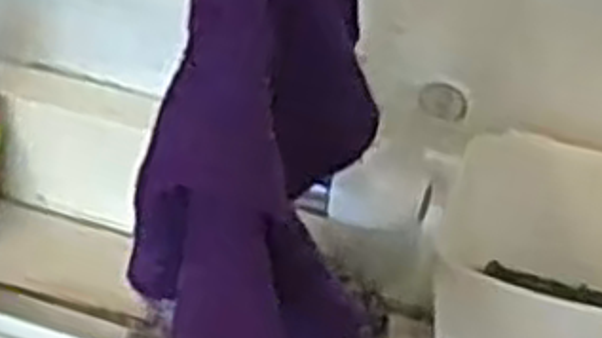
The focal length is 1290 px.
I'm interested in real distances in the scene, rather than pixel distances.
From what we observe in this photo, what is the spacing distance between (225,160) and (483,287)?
0.179m

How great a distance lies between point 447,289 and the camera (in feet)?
1.788

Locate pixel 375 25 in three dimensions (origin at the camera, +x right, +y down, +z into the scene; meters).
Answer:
(0.035, -0.068, 0.619)

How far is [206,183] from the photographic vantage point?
40.0cm

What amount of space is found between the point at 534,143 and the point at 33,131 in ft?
0.929

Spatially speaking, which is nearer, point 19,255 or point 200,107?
point 200,107

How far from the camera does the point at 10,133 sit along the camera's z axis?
70.9 centimetres

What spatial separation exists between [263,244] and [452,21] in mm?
237

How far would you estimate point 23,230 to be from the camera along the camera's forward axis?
728mm

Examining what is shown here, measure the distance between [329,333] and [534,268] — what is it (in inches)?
6.44

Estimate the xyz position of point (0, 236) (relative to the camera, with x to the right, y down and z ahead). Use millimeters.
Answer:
(-171, 38, 726)

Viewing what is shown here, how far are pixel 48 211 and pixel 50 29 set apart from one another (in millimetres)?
103

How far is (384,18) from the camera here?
2.022ft

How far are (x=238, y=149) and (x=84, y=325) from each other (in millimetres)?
366

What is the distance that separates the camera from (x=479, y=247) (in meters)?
0.613

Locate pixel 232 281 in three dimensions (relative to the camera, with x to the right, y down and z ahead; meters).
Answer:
(-0.022, 0.036, 0.405)

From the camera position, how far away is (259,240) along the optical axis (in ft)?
1.320

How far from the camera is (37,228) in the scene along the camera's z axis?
2.393 ft

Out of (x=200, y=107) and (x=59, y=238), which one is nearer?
(x=200, y=107)

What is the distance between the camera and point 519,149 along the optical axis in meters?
0.599
